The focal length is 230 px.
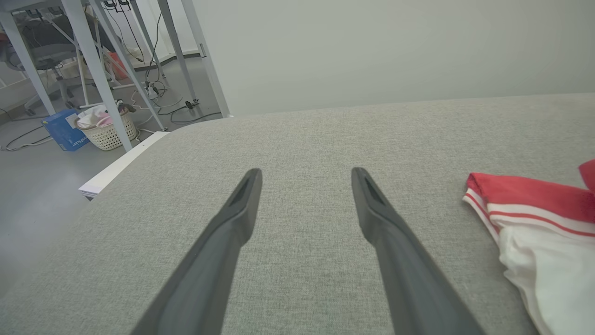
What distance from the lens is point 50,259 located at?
229 millimetres

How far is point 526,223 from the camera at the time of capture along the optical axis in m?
0.156

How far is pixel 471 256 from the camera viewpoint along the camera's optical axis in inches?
6.43

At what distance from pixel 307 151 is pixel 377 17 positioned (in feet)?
1.324

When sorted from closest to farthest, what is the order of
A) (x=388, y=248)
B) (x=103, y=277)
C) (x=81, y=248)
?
(x=388, y=248) → (x=103, y=277) → (x=81, y=248)

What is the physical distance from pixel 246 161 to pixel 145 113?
1.564m

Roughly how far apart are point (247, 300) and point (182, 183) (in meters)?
0.180

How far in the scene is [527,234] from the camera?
0.150 metres

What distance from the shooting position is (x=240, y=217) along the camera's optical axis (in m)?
0.076

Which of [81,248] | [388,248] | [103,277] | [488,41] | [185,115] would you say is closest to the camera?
[388,248]

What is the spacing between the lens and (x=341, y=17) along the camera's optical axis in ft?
1.672

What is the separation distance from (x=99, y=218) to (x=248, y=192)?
0.292 m

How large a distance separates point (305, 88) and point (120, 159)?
0.669 m

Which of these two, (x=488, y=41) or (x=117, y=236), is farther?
(x=488, y=41)

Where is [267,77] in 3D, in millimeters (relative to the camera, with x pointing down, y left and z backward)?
(-228, 83, -628)

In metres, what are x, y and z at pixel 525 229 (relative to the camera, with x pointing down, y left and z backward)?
(0.051, -0.165, -0.155)

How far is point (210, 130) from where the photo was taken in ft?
1.336

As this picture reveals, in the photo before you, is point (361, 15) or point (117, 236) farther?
point (361, 15)

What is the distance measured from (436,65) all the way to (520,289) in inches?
21.45

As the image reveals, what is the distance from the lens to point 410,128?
0.304 meters

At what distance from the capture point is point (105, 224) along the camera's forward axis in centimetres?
25.5

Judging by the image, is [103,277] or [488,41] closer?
[103,277]

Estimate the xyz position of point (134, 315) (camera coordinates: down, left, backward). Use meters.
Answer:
(0.123, 0.128, -0.169)
